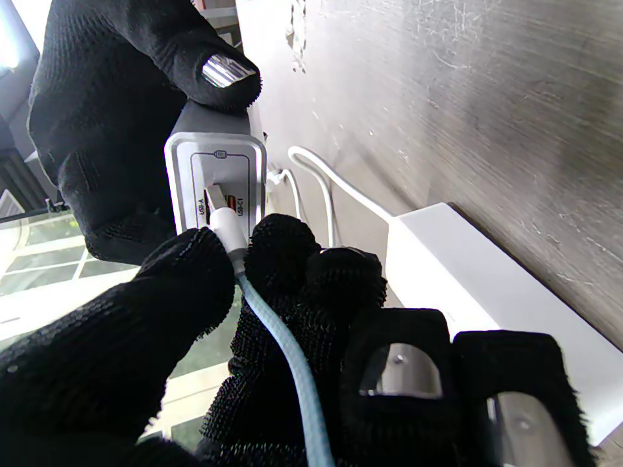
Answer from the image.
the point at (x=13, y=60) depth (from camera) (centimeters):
267.1
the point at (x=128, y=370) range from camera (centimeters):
6.3
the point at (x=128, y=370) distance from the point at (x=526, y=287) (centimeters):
13.2
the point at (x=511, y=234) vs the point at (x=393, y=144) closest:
point at (x=511, y=234)
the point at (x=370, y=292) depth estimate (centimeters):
8.2
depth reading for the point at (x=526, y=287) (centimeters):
13.0
